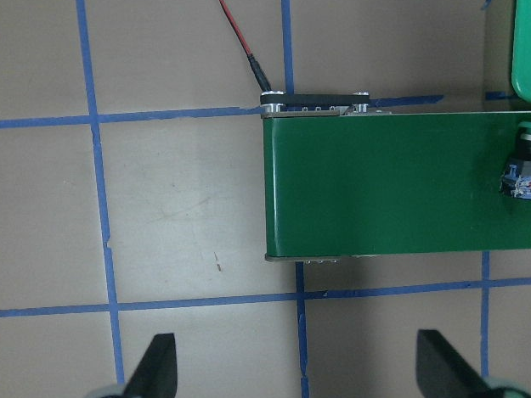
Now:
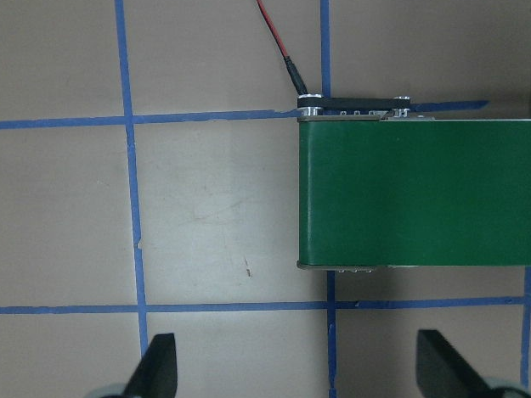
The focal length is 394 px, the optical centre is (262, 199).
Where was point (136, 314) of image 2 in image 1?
[107, 313]
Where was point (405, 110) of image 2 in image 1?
[365, 105]
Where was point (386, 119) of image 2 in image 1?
[346, 114]
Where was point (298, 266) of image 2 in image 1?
[266, 258]
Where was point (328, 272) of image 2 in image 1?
[296, 264]
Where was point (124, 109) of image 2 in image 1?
[89, 108]
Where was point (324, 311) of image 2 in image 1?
[294, 301]
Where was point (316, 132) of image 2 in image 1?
[280, 128]
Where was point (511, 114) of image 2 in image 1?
[465, 108]
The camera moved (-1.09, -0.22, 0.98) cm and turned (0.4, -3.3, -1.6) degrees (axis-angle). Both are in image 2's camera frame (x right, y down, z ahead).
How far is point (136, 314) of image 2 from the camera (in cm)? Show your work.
Same point in image 1: (107, 313)
Lens distortion: small
With the camera's turn undone = (107, 313) rotated by (-0.4, 3.3, 1.6) degrees = (129, 310)
Parallax in x = 129 - 136 = -7 px, too small to triangulate
Depth by eye ≈ 50.7 cm
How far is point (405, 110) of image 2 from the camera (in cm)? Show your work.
Same point in image 1: (365, 105)
Lens distortion: small
With the camera's turn undone = (365, 105) rotated by (-0.4, 3.3, 1.6) degrees = (392, 110)
Parallax in x = 392 - 405 = -13 px
Pixels from centre = 392 - 262 = 130 px
Depth = (focal length · move right - pixels from centre · move ahead) / parallax = (394 · (-1.09) - 130 · 0.98) / (-13) = (-429.46 - 127.4) / (-13) = -556.86 / (-13) = 42.8 cm
